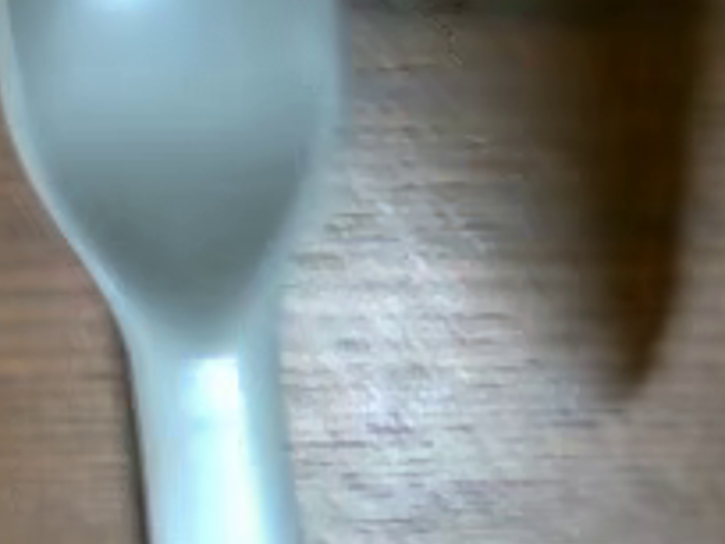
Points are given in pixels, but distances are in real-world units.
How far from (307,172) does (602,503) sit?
0.055 meters

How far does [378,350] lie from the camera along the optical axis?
0.108 meters

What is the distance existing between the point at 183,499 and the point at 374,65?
0.042 m

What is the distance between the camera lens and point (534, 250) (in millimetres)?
105

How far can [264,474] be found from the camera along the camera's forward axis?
4.09 inches

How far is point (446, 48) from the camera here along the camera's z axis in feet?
0.303

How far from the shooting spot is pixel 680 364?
0.378ft

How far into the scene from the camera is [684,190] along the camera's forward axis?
10.4 centimetres

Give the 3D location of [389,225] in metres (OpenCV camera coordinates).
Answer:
(0.002, -0.004, 0.101)

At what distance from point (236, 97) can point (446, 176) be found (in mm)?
22

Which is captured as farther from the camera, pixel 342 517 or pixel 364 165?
pixel 342 517

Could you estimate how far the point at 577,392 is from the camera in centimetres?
11.5

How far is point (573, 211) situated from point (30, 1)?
0.163 feet

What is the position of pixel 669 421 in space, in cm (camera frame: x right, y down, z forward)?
(2.8, 1.4, 11.9)

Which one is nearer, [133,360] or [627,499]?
[133,360]

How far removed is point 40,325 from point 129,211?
0.020m

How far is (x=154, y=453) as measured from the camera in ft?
0.332

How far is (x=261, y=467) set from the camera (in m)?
0.103

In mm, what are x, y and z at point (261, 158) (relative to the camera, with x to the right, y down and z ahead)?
(-8, -8, 86)

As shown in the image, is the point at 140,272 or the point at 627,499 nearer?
the point at 140,272
